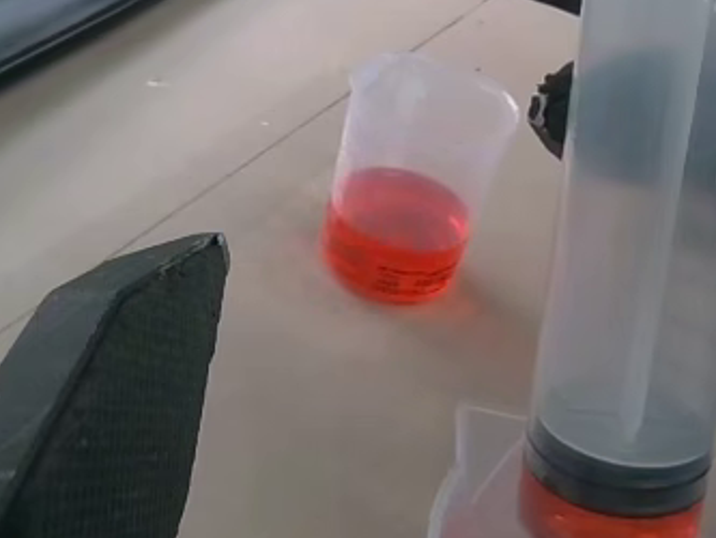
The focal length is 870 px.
**Question:** Let's figure out how wide the small cup is. Use meters. Roughly is fine.
**Answer:** ~0.06 m

**Question:** In the real world, how long is the small cup, in meters? Roughly is fine.
**Answer:** ~0.11 m

